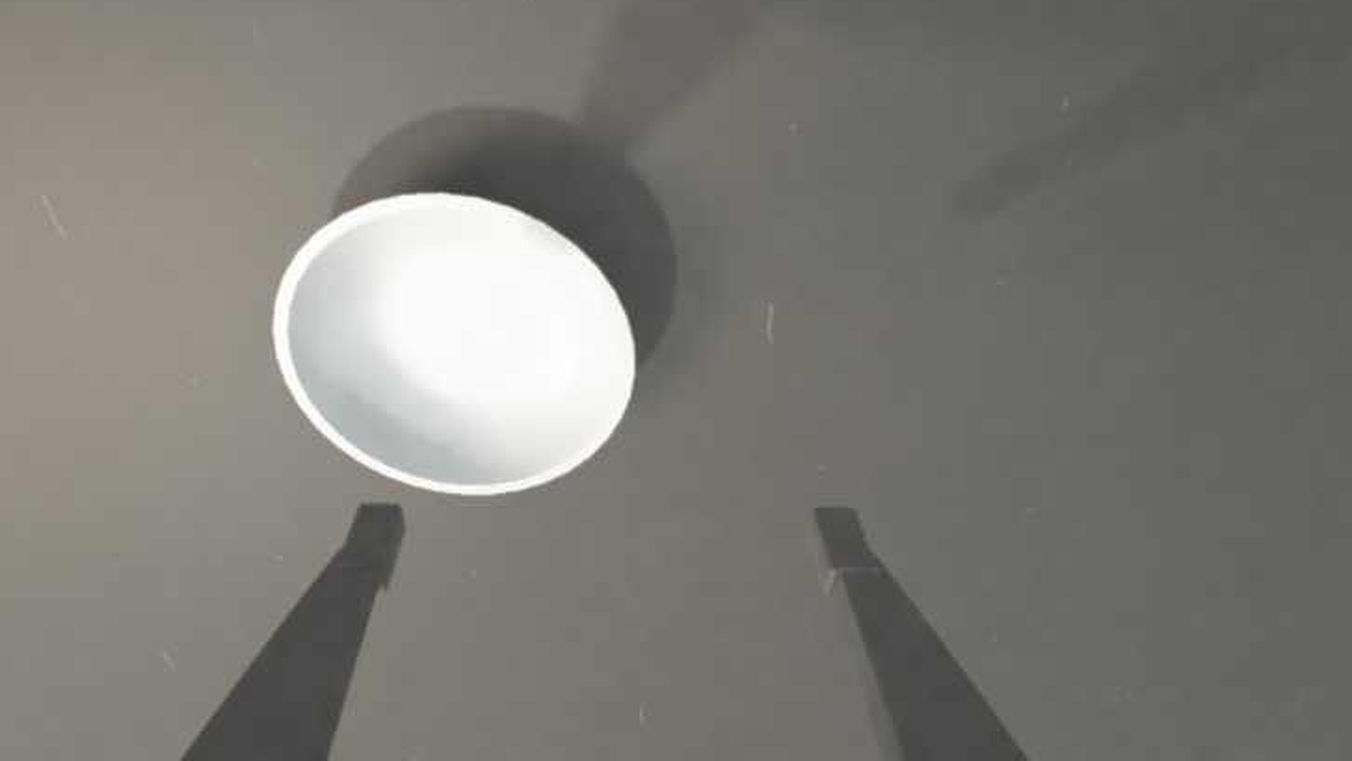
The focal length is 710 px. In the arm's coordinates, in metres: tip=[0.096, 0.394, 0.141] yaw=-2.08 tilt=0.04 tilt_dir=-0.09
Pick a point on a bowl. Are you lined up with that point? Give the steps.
Bowl: pixel (454, 343)
Where the gripper would land: (609, 365)
Error right in the image ≈ -0.042 m
Error up in the image ≈ -0.001 m
Image right, in the arm's axes = (cos(yaw), sin(yaw)) = (cos(-2.08), sin(-2.08)) = (-0.487, -0.873)
Image up, in the arm's axes = (-sin(yaw), cos(yaw)) = (0.873, -0.487)
Move = error right * image right + error up * image up = -0.042 * (-0.487, -0.873) + (-0.001) * (0.873, -0.487) = (0.020, 0.037) m
Goal = tip + move = (0.096, 0.394) + (0.020, 0.037) = (0.116, 0.431) m
Length of the move = sqrt(0.020^2 + 0.037^2) = 0.042 m
Lined up (within 0.02 m)? 0.042 >= 0.02, so no
